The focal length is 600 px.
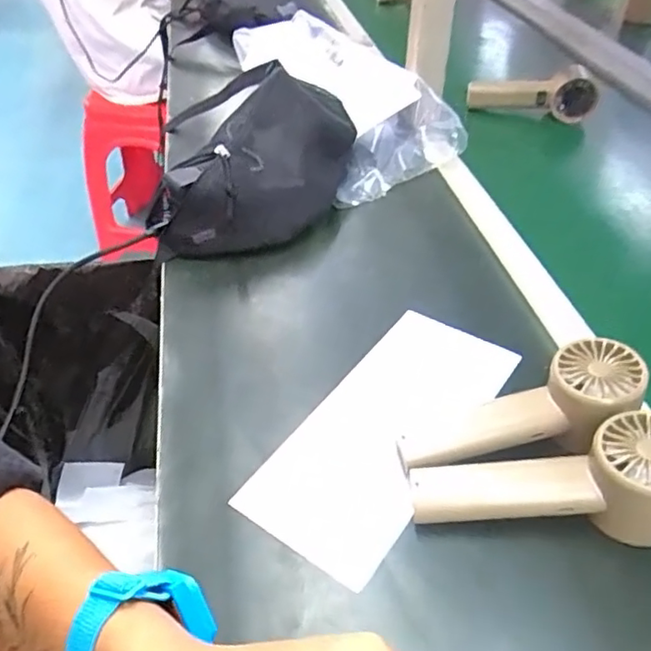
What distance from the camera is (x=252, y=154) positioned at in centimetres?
60.2

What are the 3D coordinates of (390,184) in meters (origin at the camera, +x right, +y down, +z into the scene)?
(0.071, -0.155, 0.665)

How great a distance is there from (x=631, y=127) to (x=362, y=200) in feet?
1.27

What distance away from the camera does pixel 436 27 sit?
3.996ft

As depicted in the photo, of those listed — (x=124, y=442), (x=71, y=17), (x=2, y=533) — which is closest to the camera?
(x=2, y=533)

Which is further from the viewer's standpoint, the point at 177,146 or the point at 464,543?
the point at 177,146

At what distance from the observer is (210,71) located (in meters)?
0.98

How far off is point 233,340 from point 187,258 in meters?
0.12

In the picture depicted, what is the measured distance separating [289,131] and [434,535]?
1.481ft

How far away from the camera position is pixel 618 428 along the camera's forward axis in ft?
1.13

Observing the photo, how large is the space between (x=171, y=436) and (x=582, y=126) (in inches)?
26.29

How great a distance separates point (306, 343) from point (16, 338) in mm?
492

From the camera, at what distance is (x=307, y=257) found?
56.9cm

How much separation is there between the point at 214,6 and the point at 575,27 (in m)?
0.64

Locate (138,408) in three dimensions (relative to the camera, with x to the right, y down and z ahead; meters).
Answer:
(-0.324, 0.145, 1.037)

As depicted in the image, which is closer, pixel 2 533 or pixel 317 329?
pixel 2 533

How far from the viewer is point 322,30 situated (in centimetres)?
79.2

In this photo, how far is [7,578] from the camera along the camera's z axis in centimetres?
27.5

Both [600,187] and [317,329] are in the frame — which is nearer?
[317,329]

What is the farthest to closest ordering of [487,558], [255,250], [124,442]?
1. [124,442]
2. [255,250]
3. [487,558]

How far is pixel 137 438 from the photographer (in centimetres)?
104.5

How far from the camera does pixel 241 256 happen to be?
0.57 meters

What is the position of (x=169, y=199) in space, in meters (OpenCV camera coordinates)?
(-0.146, -0.118, 0.565)
